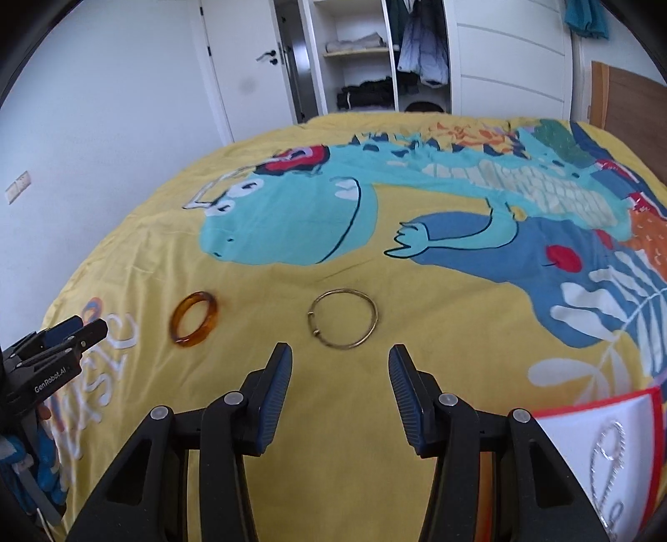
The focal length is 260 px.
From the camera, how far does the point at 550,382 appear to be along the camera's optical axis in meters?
0.156

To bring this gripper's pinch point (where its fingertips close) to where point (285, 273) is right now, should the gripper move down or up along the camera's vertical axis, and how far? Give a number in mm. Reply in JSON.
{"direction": "up", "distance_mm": 49}

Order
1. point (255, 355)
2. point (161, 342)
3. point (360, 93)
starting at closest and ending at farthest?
point (255, 355) < point (161, 342) < point (360, 93)

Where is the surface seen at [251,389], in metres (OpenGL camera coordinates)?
(-0.030, -0.036, -0.080)

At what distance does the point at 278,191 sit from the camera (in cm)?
46.1

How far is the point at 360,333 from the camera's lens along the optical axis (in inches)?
9.32

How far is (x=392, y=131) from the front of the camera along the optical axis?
64.1 cm

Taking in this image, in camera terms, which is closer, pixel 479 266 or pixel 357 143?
pixel 479 266

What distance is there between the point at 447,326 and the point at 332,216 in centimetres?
23.5

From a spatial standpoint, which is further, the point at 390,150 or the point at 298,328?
the point at 390,150

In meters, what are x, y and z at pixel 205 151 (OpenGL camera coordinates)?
(-1.126, 1.120, -1.745)

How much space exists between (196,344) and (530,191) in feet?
1.869

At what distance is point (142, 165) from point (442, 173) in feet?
5.942

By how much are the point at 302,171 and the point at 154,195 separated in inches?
24.76

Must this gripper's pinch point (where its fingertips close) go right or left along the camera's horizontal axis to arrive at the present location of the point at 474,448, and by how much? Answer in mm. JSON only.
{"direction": "right", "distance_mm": 35}

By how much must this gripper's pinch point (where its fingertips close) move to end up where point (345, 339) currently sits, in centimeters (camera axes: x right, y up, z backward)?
(0.5, -1.4, -10.6)

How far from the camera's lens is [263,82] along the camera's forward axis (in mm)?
1289

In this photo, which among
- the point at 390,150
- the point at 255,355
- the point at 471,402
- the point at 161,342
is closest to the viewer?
the point at 471,402

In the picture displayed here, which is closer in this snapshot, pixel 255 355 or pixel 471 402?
pixel 471 402

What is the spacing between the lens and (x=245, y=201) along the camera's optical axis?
459 millimetres

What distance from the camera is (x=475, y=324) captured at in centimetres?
21.3

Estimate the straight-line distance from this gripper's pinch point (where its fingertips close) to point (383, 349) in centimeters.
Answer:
10.2

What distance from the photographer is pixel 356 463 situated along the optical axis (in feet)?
0.517

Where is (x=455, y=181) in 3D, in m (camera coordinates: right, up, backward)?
(0.206, 0.183, -0.395)

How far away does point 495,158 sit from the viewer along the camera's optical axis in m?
0.466

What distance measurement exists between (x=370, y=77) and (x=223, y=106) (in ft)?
4.167

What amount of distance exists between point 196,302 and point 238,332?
89 millimetres
